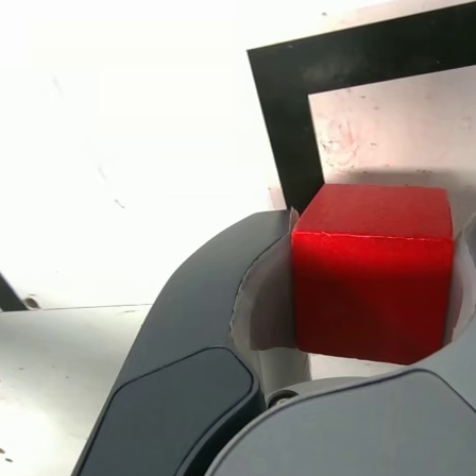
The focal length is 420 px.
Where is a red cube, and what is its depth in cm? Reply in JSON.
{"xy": [371, 286], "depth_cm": 10.6}
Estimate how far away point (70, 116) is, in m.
0.17
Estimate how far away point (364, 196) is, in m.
0.13
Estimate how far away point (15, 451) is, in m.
0.36
